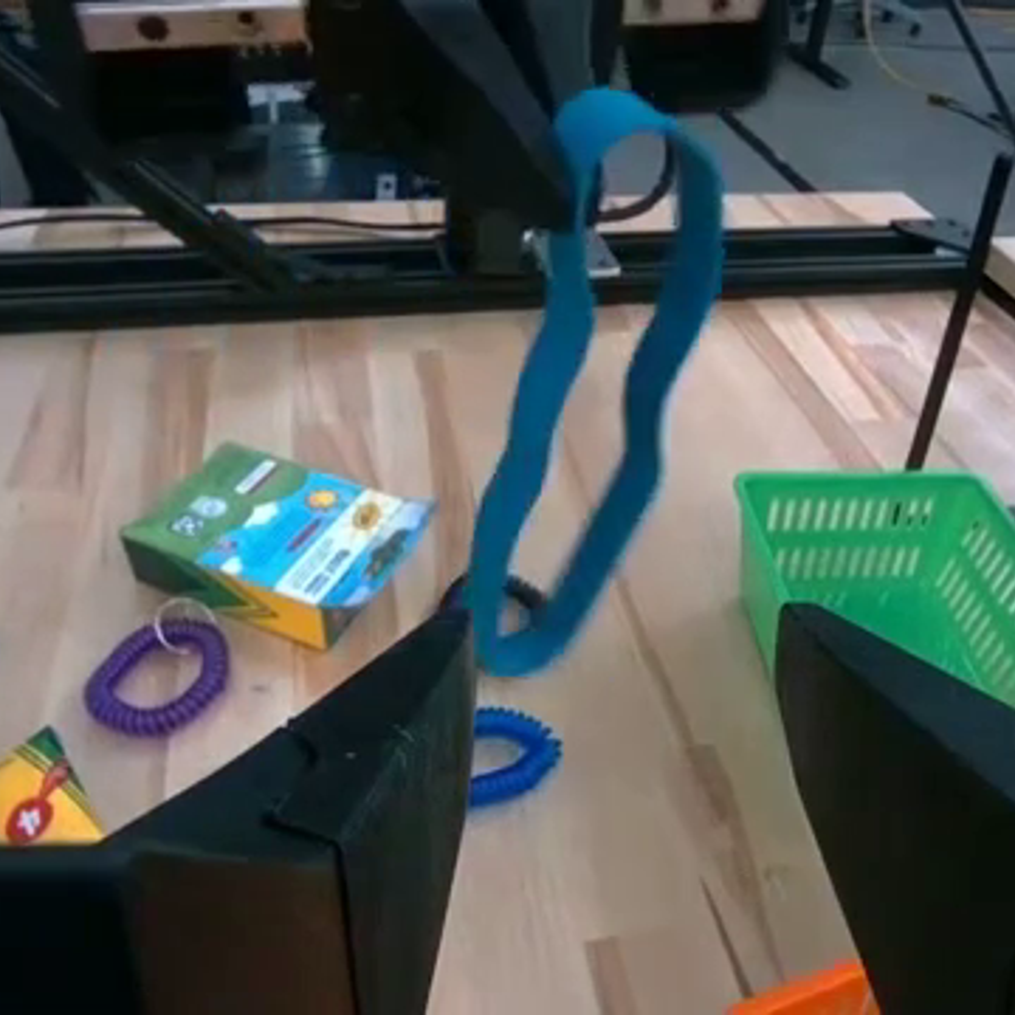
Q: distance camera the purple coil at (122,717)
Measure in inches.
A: 13.0 inches
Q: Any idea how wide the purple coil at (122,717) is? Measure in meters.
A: 0.051 meters
